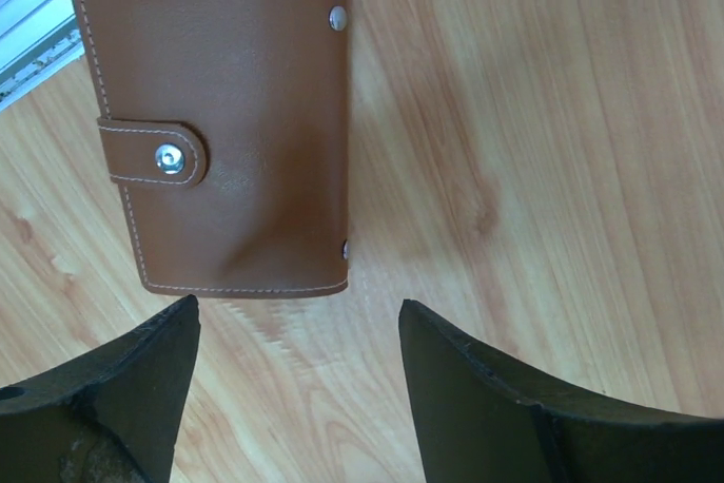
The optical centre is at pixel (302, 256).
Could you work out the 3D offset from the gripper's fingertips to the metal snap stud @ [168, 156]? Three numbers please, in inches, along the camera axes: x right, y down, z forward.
(-1.6, -1.9, -0.2)
